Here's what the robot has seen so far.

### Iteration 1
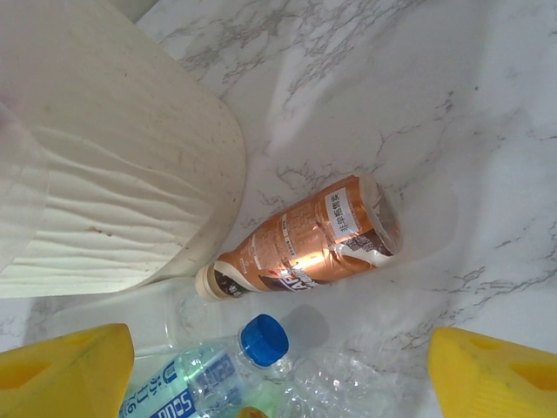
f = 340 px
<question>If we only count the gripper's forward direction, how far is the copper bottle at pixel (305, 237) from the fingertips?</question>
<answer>about 11.2 cm</answer>
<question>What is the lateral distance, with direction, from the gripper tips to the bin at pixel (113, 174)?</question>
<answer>left: 9.9 cm</answer>

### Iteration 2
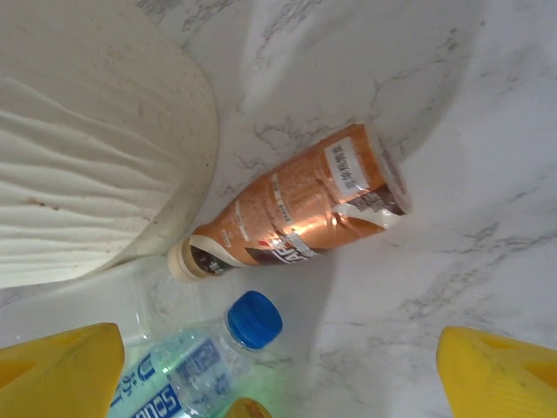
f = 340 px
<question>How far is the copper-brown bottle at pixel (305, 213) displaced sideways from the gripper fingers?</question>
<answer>right: 1.2 cm</answer>
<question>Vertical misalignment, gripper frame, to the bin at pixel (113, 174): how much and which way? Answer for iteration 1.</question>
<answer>up: 0.8 cm</answer>
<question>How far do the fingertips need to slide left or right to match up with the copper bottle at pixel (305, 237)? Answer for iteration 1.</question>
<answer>right: 1.4 cm</answer>
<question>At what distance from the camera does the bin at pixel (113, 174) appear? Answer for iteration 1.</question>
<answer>about 20.0 cm</answer>
